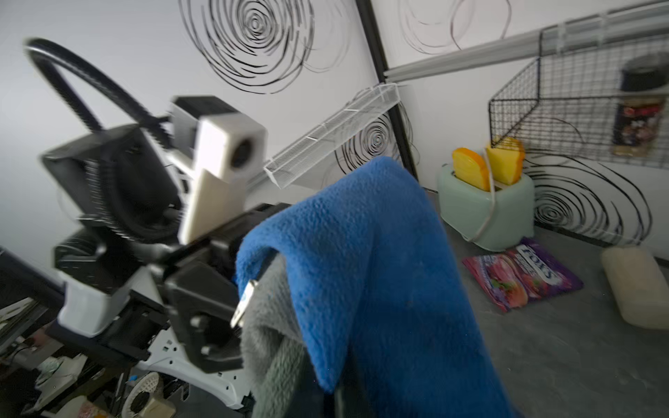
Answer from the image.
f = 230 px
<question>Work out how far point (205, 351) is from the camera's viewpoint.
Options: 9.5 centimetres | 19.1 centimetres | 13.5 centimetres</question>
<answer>13.5 centimetres</answer>
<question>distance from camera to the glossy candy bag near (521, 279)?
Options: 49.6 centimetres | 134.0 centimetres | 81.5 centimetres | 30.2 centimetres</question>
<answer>49.6 centimetres</answer>
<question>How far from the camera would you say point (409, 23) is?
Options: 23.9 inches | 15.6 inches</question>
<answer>23.9 inches</answer>
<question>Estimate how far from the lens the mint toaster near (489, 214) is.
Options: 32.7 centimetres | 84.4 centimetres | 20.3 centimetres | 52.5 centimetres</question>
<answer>52.5 centimetres</answer>
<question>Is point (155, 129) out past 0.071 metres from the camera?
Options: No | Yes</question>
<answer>Yes</answer>
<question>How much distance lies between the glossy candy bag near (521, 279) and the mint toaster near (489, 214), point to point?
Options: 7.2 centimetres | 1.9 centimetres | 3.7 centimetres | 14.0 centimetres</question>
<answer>14.0 centimetres</answer>
